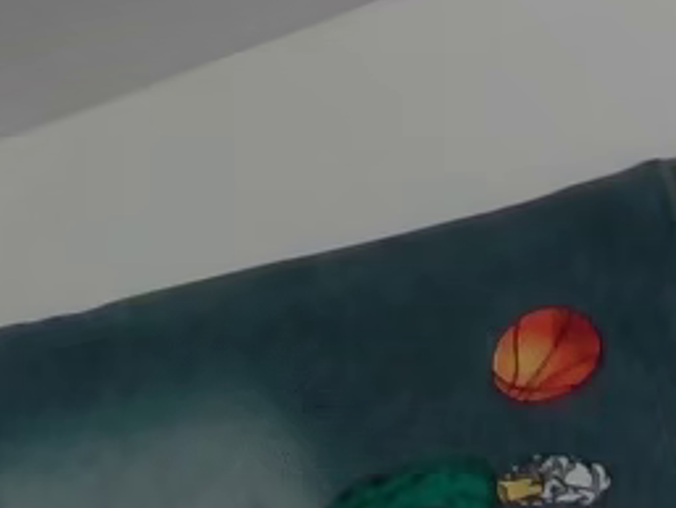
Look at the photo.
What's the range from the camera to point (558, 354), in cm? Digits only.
32.8
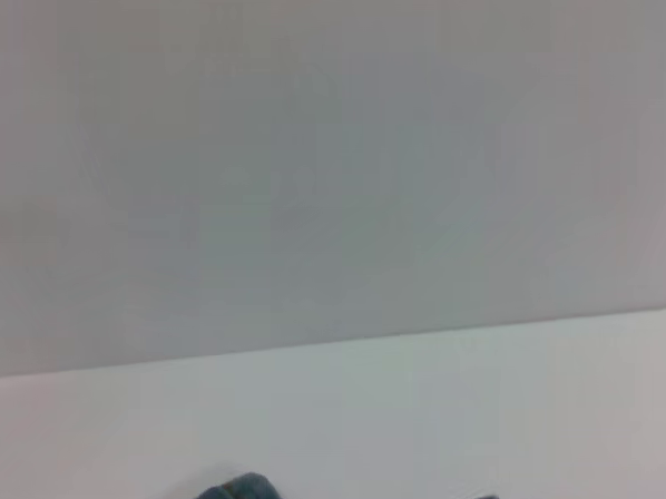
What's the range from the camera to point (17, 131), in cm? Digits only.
37.9
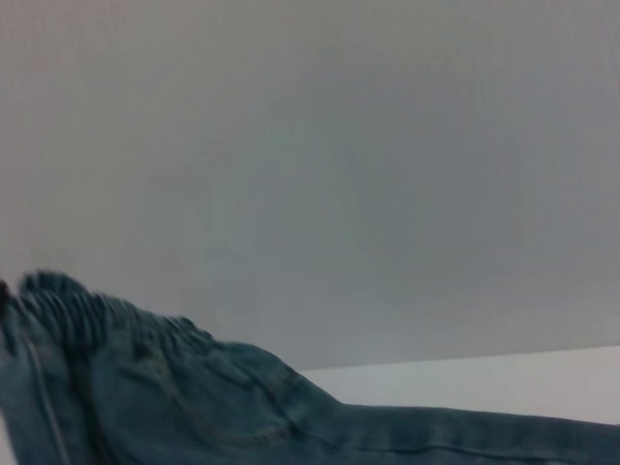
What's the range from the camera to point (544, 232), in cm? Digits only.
39.3
